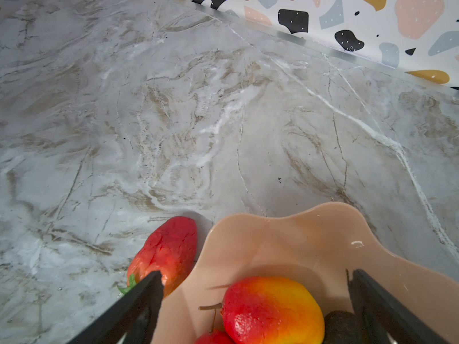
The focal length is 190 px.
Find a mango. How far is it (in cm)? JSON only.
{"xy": [271, 312], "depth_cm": 14.4}
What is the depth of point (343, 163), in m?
0.244
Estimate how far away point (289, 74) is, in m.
0.295
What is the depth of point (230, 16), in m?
0.355
